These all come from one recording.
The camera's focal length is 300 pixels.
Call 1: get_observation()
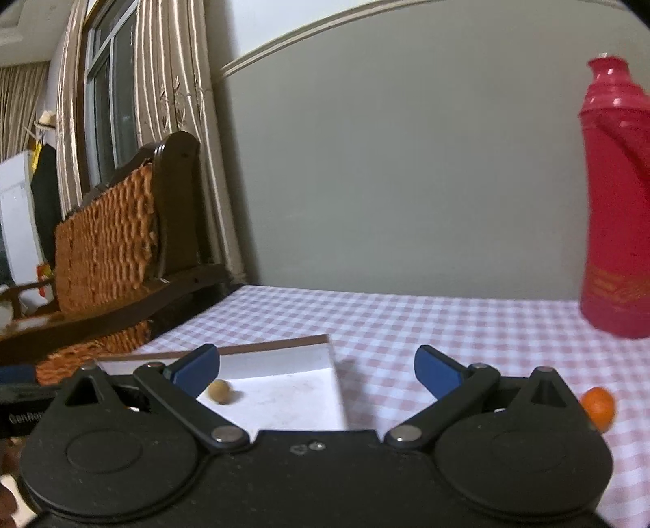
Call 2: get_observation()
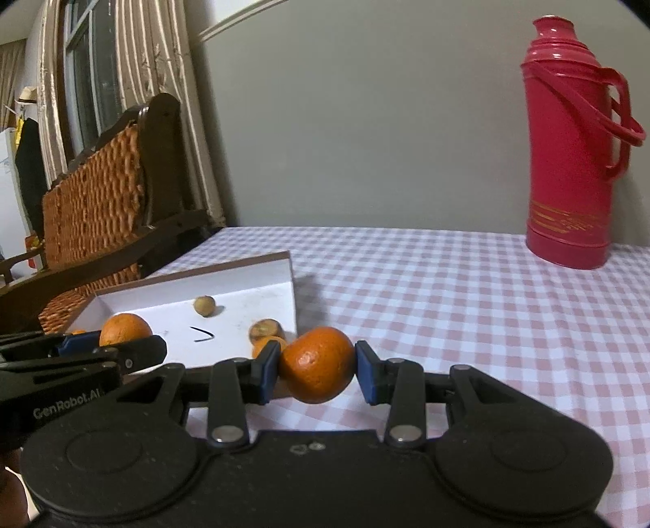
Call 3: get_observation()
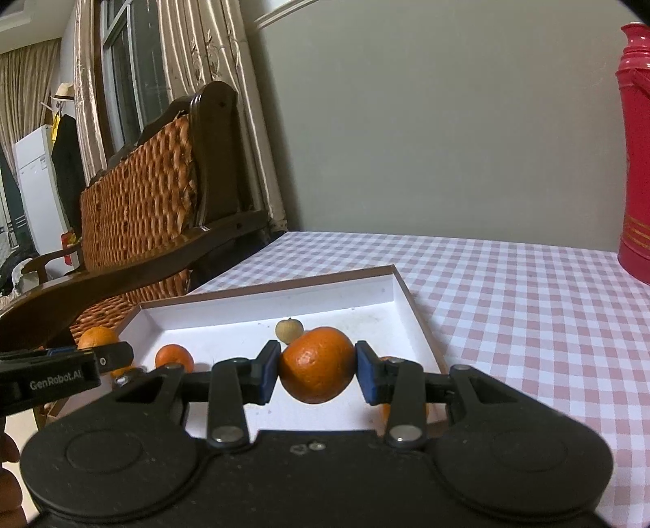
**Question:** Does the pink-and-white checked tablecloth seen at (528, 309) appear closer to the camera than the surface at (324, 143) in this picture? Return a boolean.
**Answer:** true

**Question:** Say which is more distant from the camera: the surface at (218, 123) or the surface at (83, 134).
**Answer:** the surface at (83, 134)

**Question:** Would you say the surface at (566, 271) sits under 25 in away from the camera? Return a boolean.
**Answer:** true

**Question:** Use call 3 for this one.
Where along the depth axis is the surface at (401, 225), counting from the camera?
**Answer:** 23 in

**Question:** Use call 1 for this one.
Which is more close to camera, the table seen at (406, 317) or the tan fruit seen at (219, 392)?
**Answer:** the tan fruit

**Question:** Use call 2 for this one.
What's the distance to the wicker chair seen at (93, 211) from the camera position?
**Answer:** 32 in

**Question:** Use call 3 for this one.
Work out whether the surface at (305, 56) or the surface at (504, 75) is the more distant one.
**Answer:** the surface at (305, 56)

